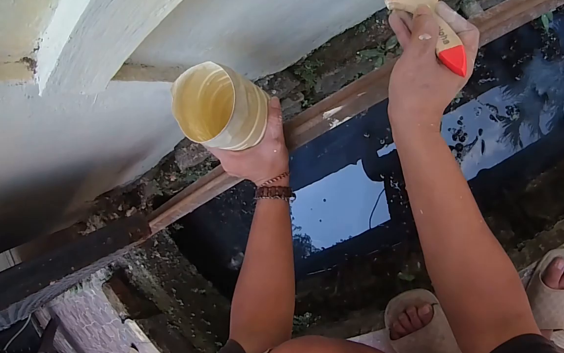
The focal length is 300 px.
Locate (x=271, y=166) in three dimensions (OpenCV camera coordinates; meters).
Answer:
(-0.013, -0.013, 0.386)

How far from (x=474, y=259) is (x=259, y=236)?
25.7cm

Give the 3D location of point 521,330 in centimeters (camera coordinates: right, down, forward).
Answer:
(20.4, 15.2, 18.4)

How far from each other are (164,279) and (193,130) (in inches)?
23.14

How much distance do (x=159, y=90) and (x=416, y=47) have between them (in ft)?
0.95

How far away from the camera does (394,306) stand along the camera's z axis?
0.47 metres

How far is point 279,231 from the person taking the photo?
1.283 feet

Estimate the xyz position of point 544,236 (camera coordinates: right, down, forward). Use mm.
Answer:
(451, 124, 378)

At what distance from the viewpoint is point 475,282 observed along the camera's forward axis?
0.21 meters

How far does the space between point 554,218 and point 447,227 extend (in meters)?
0.40

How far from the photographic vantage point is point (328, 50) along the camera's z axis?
51.4 centimetres

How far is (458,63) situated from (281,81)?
15.54 inches

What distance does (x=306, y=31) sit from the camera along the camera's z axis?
40.8cm

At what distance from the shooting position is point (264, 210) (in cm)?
39.4

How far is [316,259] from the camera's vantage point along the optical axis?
91.4cm

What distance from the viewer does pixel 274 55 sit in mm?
455

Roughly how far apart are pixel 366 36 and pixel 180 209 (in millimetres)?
465

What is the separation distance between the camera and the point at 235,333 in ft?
1.07
